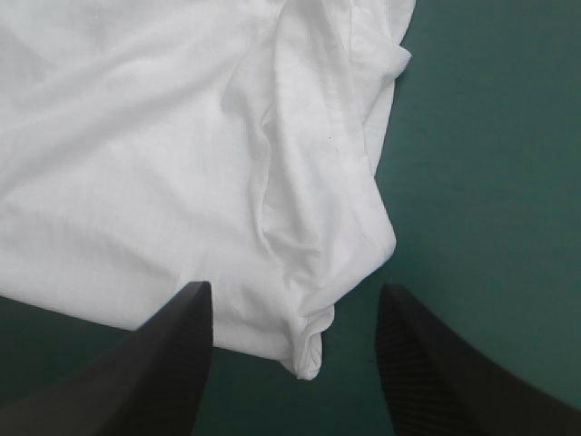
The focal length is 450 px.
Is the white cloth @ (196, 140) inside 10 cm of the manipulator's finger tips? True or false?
False

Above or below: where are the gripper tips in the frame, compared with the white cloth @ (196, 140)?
Below

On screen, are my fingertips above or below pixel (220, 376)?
Above

